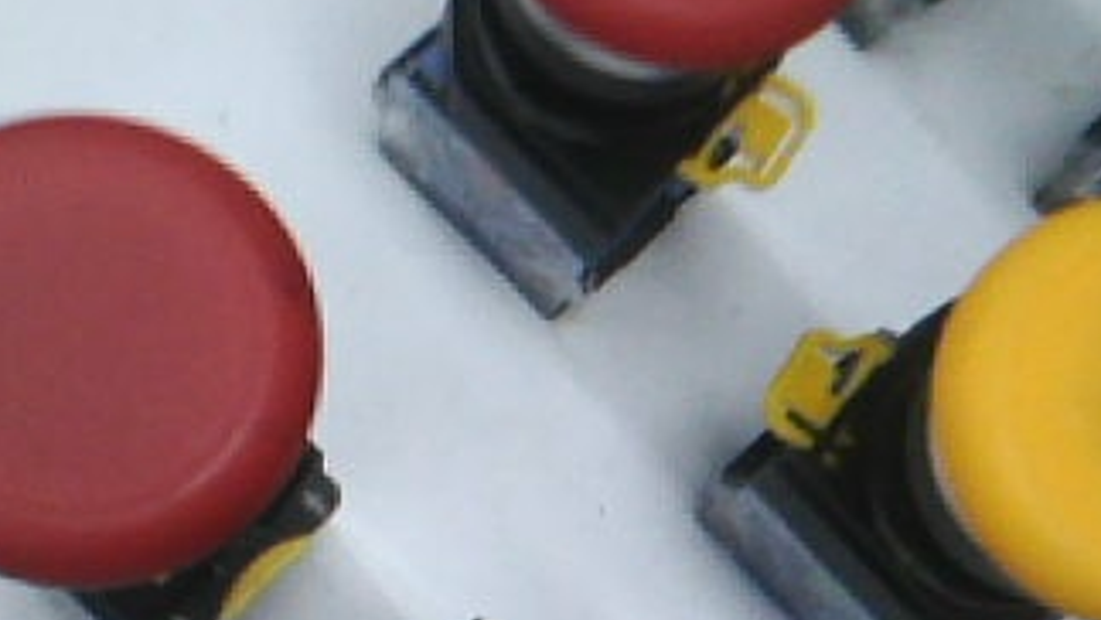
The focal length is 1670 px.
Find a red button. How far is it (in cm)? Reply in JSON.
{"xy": [80, 318], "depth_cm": 13.2}
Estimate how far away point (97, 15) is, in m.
0.216
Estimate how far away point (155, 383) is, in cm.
13.2
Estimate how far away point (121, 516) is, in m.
0.130
